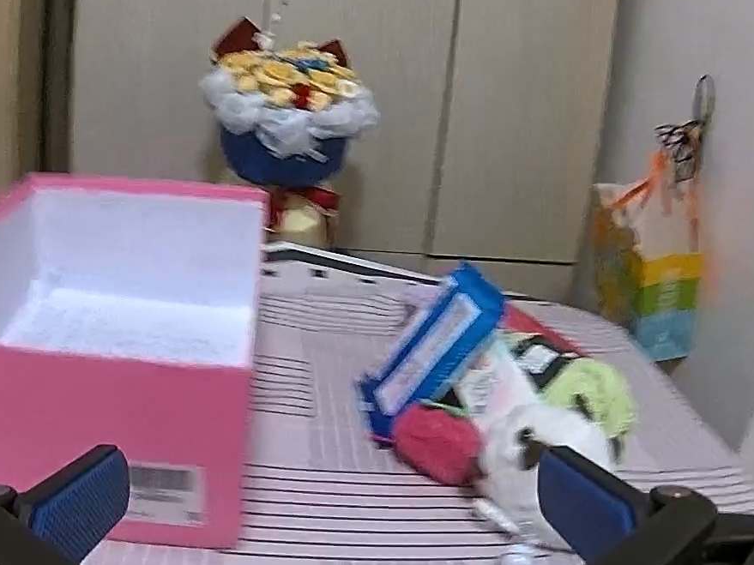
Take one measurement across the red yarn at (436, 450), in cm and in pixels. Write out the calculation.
Actual size ≈ 4.1 cm
Opposite edges: (425, 476), (452, 415)
Apparent size = sqrt((452 - 425)^2 + (476 - 415)^2) = 67 px
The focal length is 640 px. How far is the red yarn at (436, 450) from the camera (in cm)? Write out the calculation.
Distance = focal length * actual size / apparent size = 640 * 4.1 / 67 = 39.2 cm
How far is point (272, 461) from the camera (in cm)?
37.6
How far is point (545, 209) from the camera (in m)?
1.265
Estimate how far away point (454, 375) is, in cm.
40.1
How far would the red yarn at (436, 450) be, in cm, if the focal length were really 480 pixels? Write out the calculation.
Distance = focal length * actual size / apparent size = 480 * 4.1 / 67 = 29.4 cm
